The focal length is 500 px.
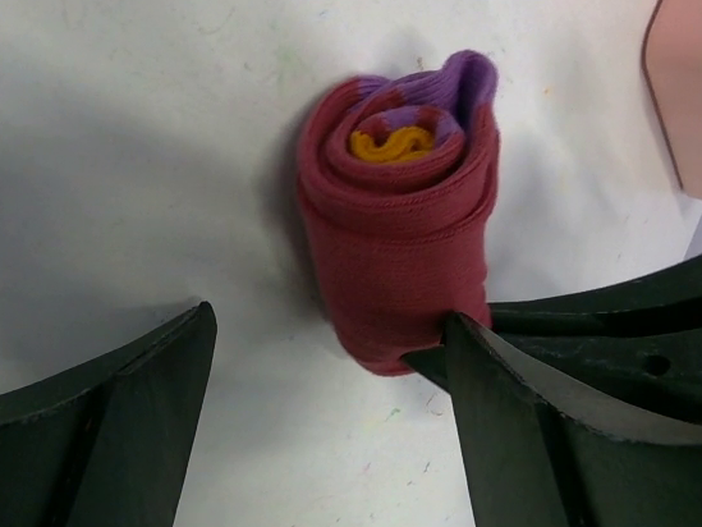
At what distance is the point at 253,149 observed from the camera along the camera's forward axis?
0.494 feet

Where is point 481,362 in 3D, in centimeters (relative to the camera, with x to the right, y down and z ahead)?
(2.9, 2.2, 11.0)

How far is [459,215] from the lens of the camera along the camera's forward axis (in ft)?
0.441

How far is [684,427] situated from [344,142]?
0.344ft

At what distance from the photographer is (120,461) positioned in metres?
0.090

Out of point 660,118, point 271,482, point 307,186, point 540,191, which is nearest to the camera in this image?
point 307,186

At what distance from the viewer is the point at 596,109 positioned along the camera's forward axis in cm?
31.3

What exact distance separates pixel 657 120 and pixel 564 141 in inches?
6.62

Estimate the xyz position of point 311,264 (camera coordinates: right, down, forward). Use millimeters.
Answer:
(-14, 0, 182)

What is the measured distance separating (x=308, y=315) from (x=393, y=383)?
0.077 meters

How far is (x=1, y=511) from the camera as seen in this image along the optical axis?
0.202ft

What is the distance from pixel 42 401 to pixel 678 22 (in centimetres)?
39.6

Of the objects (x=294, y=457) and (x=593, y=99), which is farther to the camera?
(x=593, y=99)

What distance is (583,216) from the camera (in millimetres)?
352

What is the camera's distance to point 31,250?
0.383 feet

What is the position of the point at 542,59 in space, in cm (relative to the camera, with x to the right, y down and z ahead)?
(9.7, -10.3, 25.0)

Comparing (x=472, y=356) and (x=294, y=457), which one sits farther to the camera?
(x=294, y=457)

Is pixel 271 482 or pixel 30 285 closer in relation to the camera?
pixel 30 285

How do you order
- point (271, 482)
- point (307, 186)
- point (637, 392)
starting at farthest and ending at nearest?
1. point (271, 482)
2. point (637, 392)
3. point (307, 186)

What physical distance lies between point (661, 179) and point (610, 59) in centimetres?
20.8

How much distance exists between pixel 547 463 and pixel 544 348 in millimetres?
105

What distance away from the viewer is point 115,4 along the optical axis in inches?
4.48

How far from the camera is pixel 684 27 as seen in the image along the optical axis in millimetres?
316
